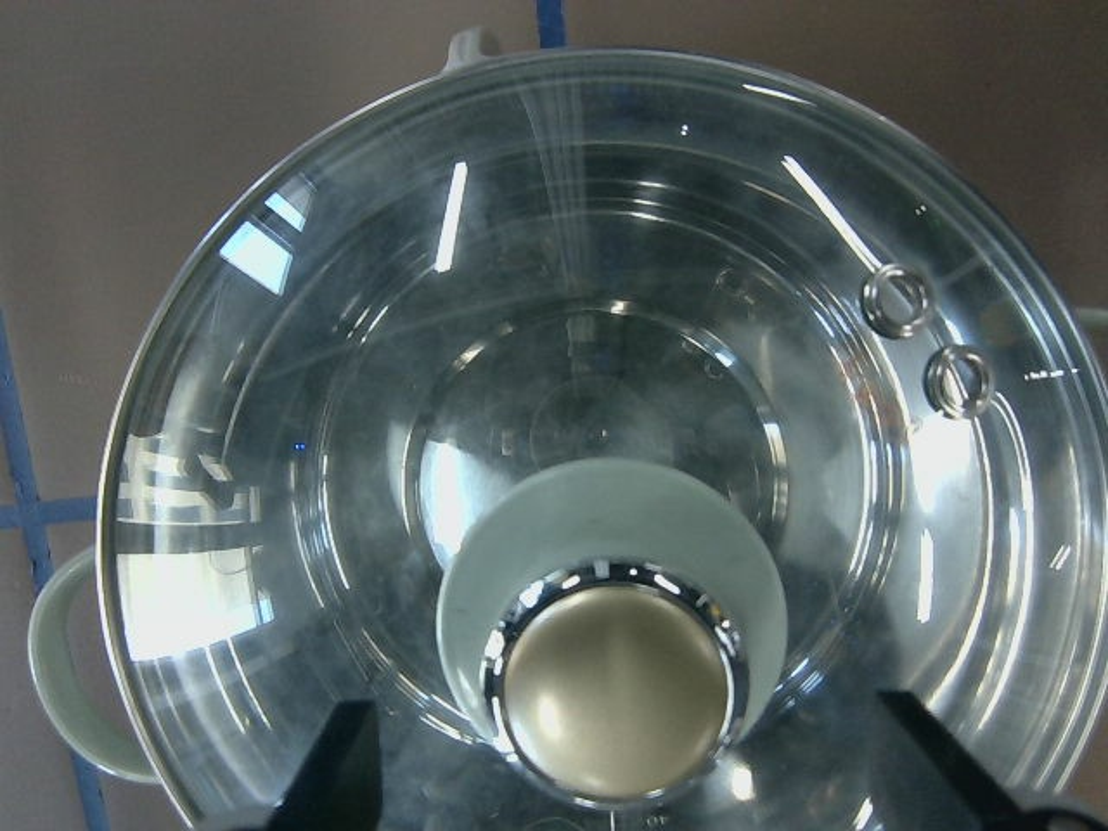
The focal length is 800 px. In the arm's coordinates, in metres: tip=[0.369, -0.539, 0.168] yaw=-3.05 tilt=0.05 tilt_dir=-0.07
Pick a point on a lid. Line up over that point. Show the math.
Lid: pixel (537, 206)
Where the gripper would land: (618, 711)
Error right in the picture ≈ -0.019 m
Error up in the picture ≈ 0.112 m
Picture right, in the arm's axes = (cos(yaw), sin(yaw)) = (cos(-3.05), sin(-3.05)) = (-0.996, -0.091)
Picture up, in the arm's axes = (-sin(yaw), cos(yaw)) = (0.091, -0.996)
Move = error right × picture right + error up × picture up = -0.019 × (-0.996, -0.091) + 0.112 × (0.091, -0.996) = (0.029, -0.110) m
Target = tip + move = (0.369, -0.539) + (0.029, -0.110) = (0.398, -0.649) m
Distance to move = √(0.029² + (-0.110)²) = 0.114 m
Lined up to begin with (within 0.02 m)? 0.114 ≥ 0.02, so no
